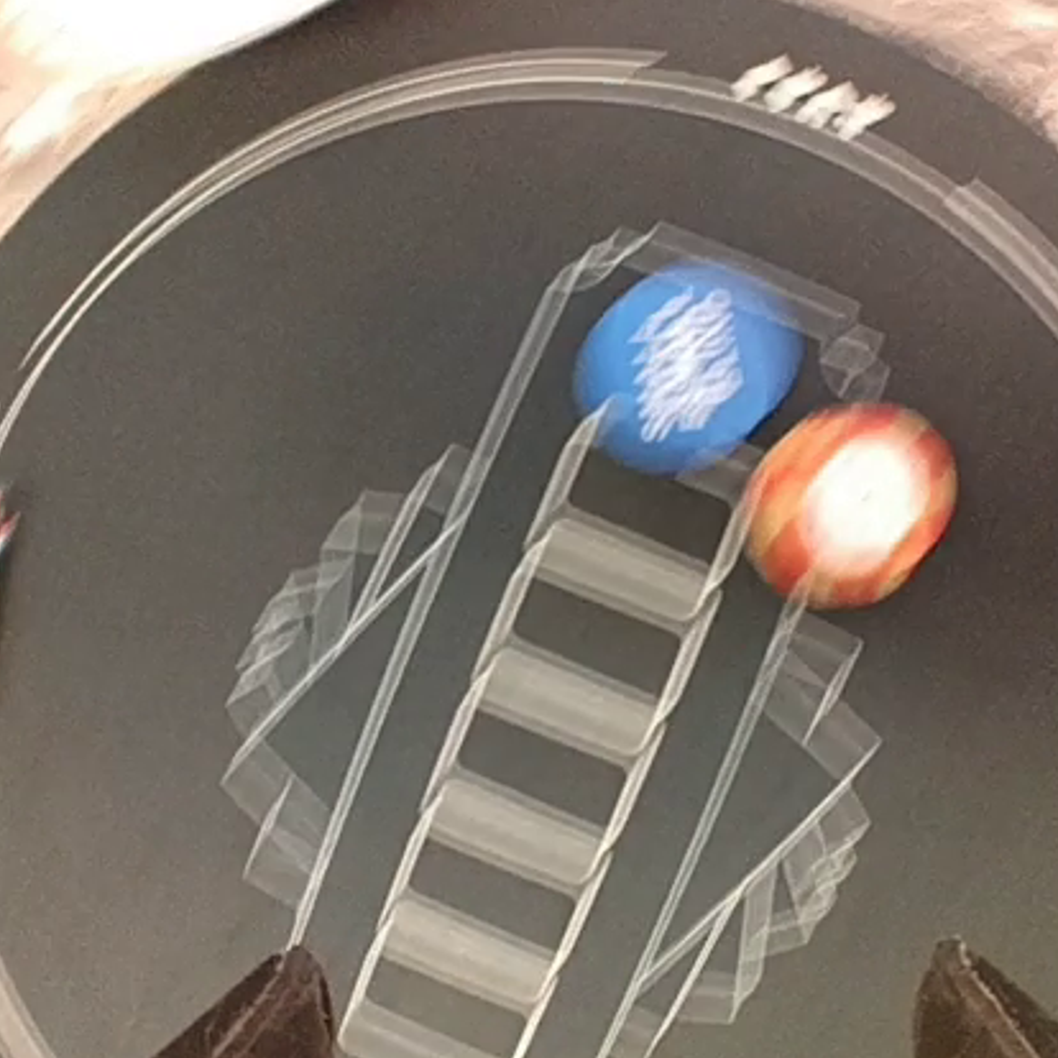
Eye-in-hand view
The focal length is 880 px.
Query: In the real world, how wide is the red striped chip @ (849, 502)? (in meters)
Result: Approximately 0.06 m.
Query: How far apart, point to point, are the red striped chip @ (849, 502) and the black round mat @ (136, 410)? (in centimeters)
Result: Approximately 20 cm.
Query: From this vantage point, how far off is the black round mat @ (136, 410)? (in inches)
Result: Approximately 9 in.
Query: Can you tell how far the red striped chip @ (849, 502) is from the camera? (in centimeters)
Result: Approximately 21 cm.
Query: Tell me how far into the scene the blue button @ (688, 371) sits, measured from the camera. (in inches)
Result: Approximately 9 in.
